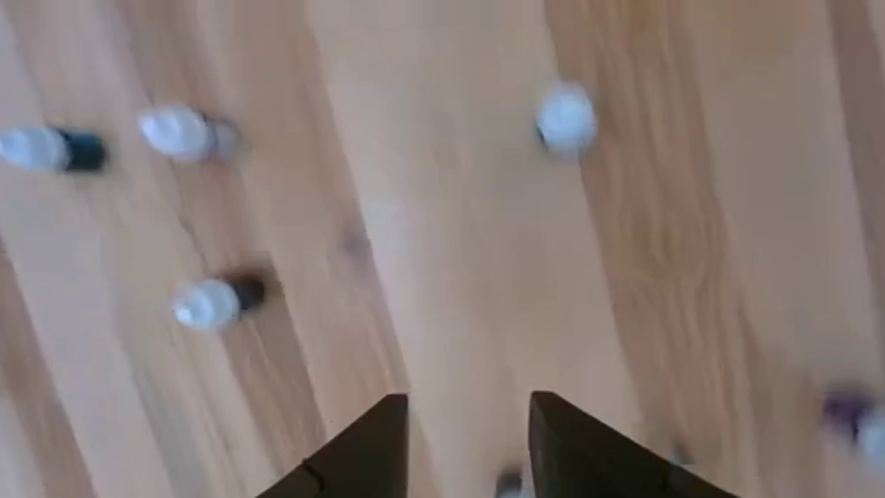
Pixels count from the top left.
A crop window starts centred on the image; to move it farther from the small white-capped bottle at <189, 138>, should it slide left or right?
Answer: right
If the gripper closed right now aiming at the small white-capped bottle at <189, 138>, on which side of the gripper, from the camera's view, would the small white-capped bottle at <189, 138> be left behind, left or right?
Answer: left
